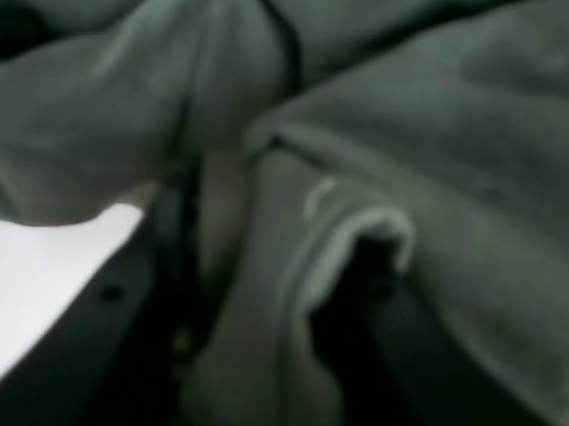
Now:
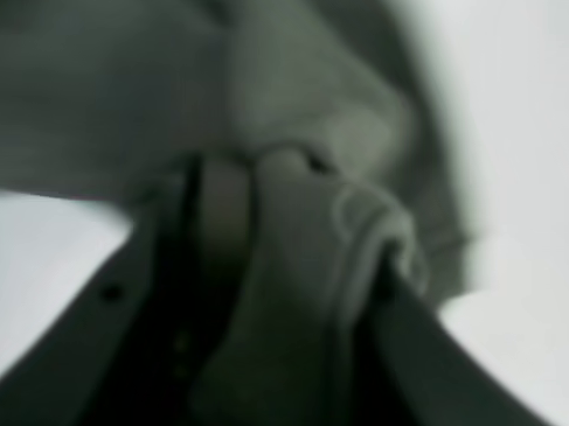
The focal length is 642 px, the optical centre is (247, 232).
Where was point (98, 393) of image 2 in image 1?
on the gripper
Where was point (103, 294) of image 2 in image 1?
on the gripper
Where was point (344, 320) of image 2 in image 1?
on the gripper
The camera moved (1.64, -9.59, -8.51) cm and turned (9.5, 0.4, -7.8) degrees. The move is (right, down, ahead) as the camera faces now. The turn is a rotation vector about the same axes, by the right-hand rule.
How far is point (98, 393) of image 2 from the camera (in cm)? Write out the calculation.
In image 1: it moves with the camera, so can't triangulate
Depth by eye: about 6.9 cm
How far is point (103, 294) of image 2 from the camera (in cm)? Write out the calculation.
In image 1: it moves with the camera, so can't triangulate
Depth by eye: about 8.8 cm
